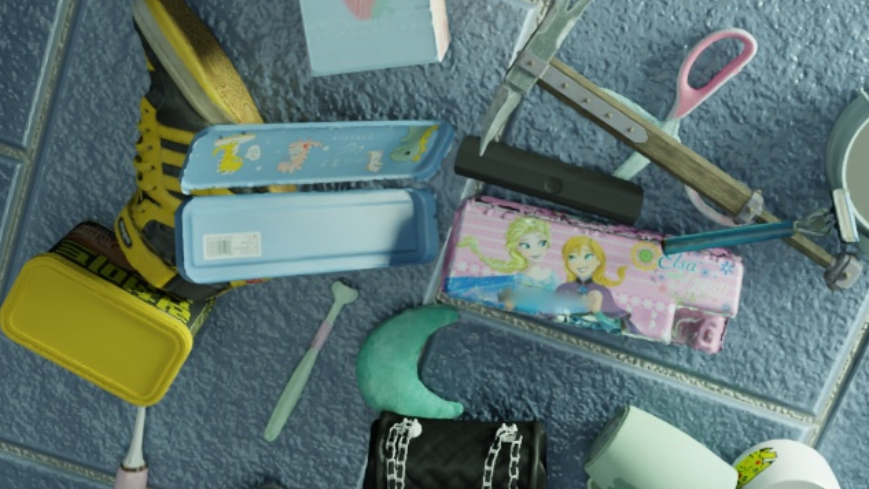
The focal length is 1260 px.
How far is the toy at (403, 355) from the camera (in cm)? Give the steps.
Edges: (426, 304), (426, 418)
Real size across the line of sight ≈ 9.2 cm
Size in the image = 418 − 304 = 114 px
Depth = focal length × real size / size in the image = 1260 × 9.2 / 114 = 101.7 cm
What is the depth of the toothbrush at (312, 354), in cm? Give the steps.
Edges: (348, 283), (272, 441)
Real size across the line of sight ≈ 14.2 cm
Size in the image = √((348 − 272)² + (441 − 283)²) = 175 px
Depth = focal length × real size / size in the image = 1260 × 14.2 / 175 = 102.2 cm
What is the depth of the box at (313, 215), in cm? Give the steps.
Edges: (176, 213), (437, 210)
Real size across the line of sight ≈ 18.9 cm
Size in the image = √((437 − 176)² + (213 − 210)²) = 261 px
Depth = focal length × real size / size in the image = 1260 × 18.9 / 261 = 91.2 cm
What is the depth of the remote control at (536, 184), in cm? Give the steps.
Edges: (457, 152), (642, 206)
Real size across the line of sight ≈ 14.8 cm
Size in the image = √((642 − 457)² + (206 − 152)²) = 193 px
Depth = focal length × real size / size in the image = 1260 × 14.8 / 193 = 96.6 cm
